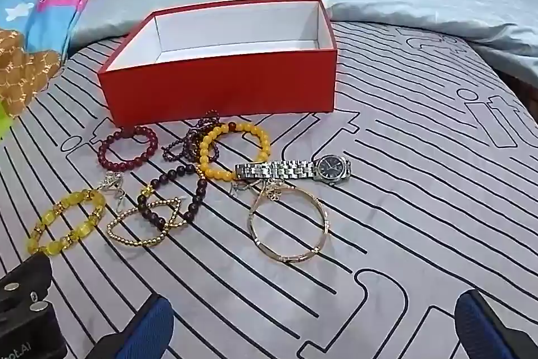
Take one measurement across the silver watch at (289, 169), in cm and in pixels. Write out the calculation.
True span ≈ 8.9 cm
Opposite edges: (235, 169), (350, 169)
Apparent span = 350 − 235 = 115 px
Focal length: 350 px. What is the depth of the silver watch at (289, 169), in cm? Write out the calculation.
Distance from the camera = focal length × true span ÷ apparent span = 350 × 8.9 ÷ 115 = 27.1 cm
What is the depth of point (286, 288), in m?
0.21
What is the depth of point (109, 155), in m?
0.29
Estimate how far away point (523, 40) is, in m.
0.48
